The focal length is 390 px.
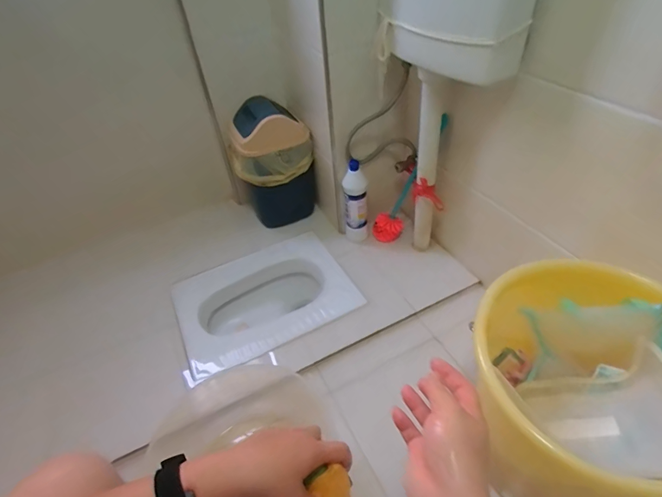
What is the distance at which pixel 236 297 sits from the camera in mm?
1204

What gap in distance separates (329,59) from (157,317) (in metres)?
0.781

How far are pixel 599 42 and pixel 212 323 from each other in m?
1.083

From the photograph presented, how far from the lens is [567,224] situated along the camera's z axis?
33.83 inches

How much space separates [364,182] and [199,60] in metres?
0.647

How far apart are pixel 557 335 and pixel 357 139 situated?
68.8 centimetres

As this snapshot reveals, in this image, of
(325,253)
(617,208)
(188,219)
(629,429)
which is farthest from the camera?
(188,219)

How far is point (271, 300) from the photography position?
4.134 feet

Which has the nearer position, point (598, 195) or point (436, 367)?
point (436, 367)

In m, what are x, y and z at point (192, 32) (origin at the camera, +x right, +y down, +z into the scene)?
(-0.389, -0.608, 1.108)

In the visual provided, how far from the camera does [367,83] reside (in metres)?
0.984

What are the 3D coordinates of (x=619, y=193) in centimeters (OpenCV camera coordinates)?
(53.5, -10.1, 73.0)

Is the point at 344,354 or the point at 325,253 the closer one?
the point at 344,354

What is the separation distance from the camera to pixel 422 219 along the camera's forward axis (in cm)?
114.4

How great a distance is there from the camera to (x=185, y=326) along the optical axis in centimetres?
109.8

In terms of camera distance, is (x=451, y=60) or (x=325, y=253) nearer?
(x=451, y=60)

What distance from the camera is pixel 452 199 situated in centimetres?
110.0

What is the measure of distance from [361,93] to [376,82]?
0.044 meters

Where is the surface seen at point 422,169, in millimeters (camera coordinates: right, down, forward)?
(239, -207, 1027)

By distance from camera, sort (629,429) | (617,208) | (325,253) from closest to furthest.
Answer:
(629,429) → (617,208) → (325,253)

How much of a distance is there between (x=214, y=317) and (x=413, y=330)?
0.575m

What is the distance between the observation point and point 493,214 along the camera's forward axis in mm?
1005

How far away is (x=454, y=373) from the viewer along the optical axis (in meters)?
0.388
